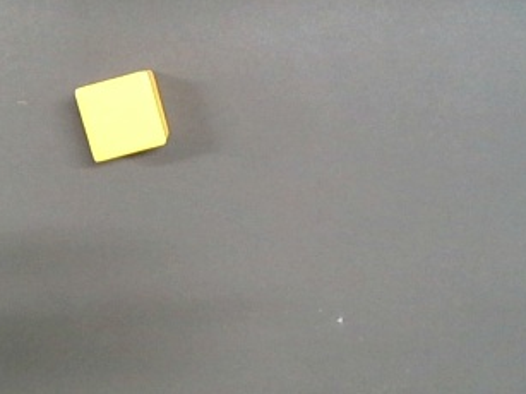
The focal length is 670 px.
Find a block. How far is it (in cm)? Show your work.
Pixel: (120, 110)
Opposite edges: (84, 126), (162, 105)
Span in pixels = sqrt((162 - 84)**2 + (126 - 105)**2) = 81 px
True span ~ 5.3 cm
Distance from the camera = focal length * true span / span in pixels = 670 * 5.3 / 81 = 43.8 cm
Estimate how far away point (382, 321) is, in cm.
50.5
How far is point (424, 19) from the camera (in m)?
0.464
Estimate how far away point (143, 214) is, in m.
0.495
